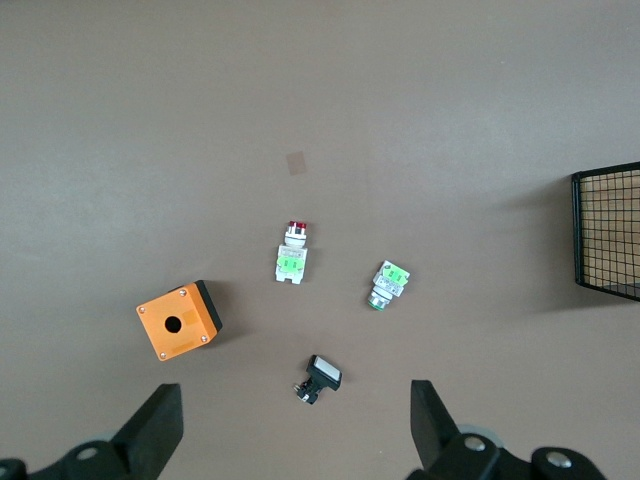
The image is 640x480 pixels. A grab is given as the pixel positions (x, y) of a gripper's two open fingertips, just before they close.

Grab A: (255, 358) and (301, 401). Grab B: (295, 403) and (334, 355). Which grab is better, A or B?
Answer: B

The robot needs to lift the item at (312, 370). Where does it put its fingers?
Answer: [[292, 357], [340, 396]]

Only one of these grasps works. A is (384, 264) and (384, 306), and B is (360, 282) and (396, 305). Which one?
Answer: B

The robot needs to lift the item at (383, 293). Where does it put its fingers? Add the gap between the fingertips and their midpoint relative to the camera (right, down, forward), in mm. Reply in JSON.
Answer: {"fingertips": [[366, 275], [403, 295]], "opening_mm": 58, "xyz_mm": [85, 57, 535]}

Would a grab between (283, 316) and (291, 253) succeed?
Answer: No

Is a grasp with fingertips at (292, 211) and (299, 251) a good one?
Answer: No

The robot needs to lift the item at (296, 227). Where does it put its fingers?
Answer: [[273, 248], [313, 254]]

